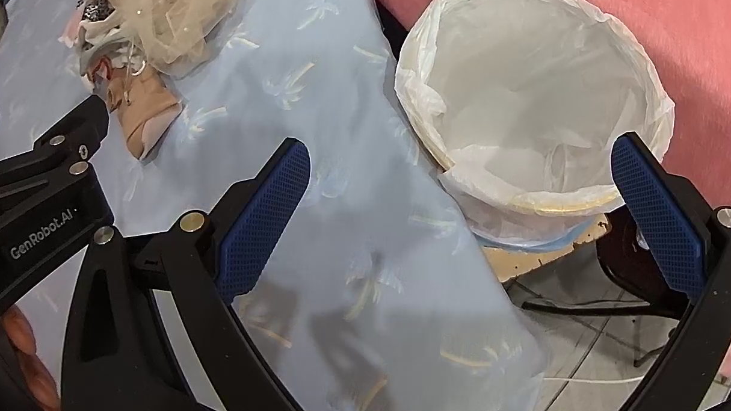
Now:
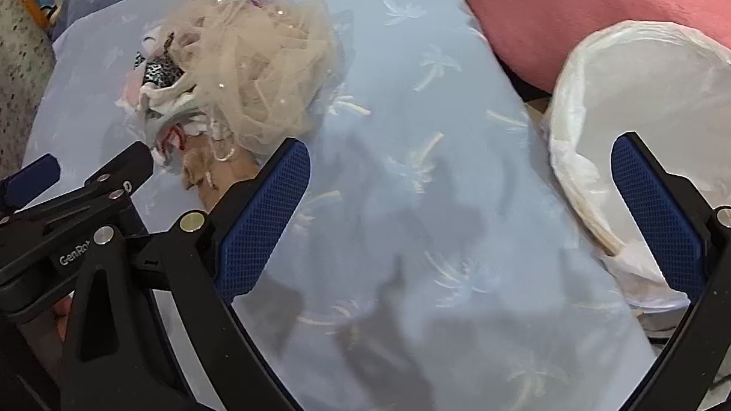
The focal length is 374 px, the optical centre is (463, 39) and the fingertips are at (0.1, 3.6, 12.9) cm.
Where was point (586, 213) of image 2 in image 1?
[423, 132]
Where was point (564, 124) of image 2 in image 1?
[413, 57]
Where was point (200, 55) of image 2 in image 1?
out of view
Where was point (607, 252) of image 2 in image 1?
[441, 170]
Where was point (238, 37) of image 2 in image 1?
out of view
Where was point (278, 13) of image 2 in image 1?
out of view
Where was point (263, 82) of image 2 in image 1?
[173, 15]
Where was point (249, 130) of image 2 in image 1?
[159, 53]
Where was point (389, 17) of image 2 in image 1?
out of view
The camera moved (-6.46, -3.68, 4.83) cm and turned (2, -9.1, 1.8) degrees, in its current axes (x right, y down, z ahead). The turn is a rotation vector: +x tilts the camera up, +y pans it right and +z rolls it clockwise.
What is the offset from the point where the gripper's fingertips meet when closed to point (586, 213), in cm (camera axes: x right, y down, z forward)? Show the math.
Same point in image 1: (423, 132)
Lens distortion: too large to triangulate
Depth by eye ≈ 21.5 cm
Right of the camera ≈ 8.1 cm
Down from the camera ≈ 11.3 cm
From the fingertips = (right, down, depth) − fingertips = (8.1, 11.3, 21.5) − (0.1, 3.6, 12.9) = (8.0, 7.7, 8.6) cm
Would the fingertips close on that exact spot? no
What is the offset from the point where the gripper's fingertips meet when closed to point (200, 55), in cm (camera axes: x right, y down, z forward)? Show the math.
Same point in image 1: out of view, so can't triangulate
Depth by eye ≈ 23.0 cm
Right of the camera ≈ -19.7 cm
Down from the camera ≈ 1.2 cm
From the fingertips = (right, down, depth) − fingertips = (-19.7, 1.2, 23.0) − (0.1, 3.6, 12.9) = (-19.8, -2.4, 10.1) cm
Would the fingertips close on that exact spot? no
